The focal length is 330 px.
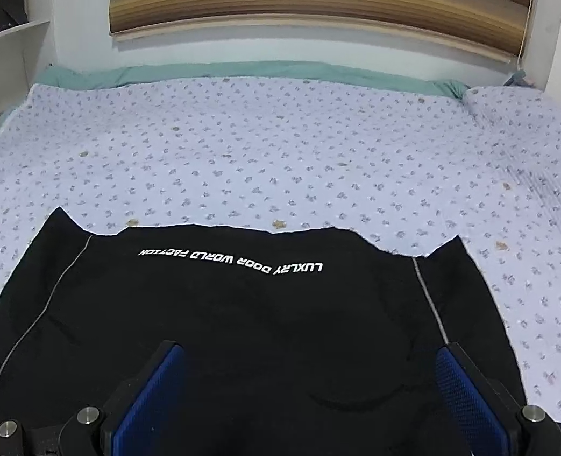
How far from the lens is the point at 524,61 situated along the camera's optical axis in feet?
2.635

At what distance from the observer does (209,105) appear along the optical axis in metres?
0.856

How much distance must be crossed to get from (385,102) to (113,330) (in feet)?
2.851

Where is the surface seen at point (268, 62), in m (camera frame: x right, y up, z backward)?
(-0.051, 0.552, -1.021)

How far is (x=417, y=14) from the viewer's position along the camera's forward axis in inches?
32.76

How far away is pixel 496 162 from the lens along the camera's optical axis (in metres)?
0.658

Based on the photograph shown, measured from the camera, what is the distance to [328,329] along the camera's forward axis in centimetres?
26.6

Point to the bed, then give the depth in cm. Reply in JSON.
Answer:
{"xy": [315, 154], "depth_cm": 68.1}

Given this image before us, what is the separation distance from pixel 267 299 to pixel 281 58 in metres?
0.968

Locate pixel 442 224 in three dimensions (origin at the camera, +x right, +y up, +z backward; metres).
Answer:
(0.268, 0.009, -0.511)

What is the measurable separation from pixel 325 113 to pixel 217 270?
637mm

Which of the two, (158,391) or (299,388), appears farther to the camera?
(299,388)

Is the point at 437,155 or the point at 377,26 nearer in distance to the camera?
the point at 437,155

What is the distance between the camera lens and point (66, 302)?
0.999 feet

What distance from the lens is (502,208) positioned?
20.96 inches

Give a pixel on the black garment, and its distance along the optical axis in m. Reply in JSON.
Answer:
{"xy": [234, 353], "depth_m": 0.247}

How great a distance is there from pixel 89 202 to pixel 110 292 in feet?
1.187

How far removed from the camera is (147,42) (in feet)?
3.322

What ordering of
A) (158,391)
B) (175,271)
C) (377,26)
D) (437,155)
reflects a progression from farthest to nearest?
1. (377,26)
2. (437,155)
3. (175,271)
4. (158,391)
